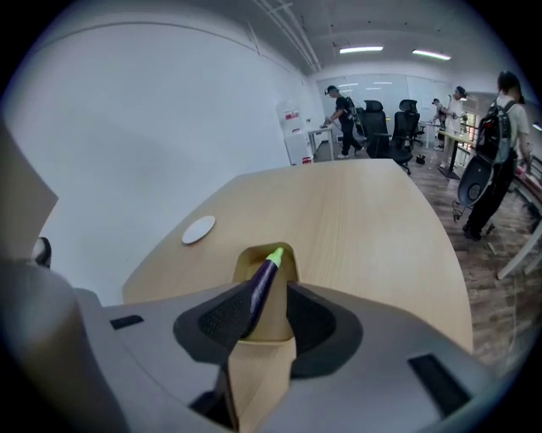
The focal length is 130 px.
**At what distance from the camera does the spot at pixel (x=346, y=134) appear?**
Around 216.8 centimeters.

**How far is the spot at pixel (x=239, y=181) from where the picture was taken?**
Around 79.4 centimeters.

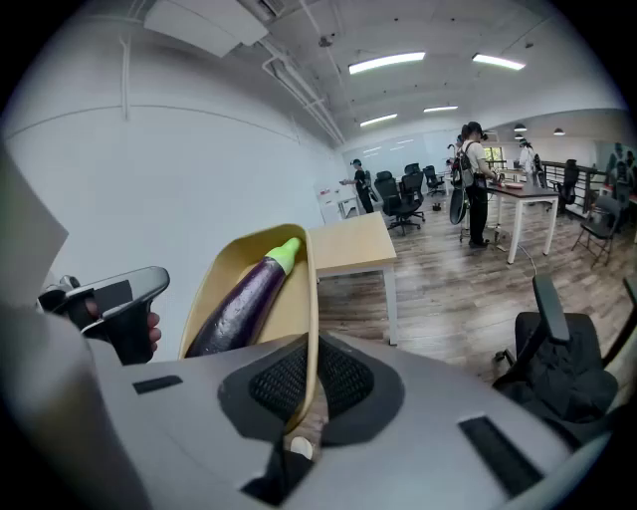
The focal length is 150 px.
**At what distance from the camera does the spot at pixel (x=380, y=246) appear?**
Around 72.5 centimeters.

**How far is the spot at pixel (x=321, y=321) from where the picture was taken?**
Around 133.2 centimeters.

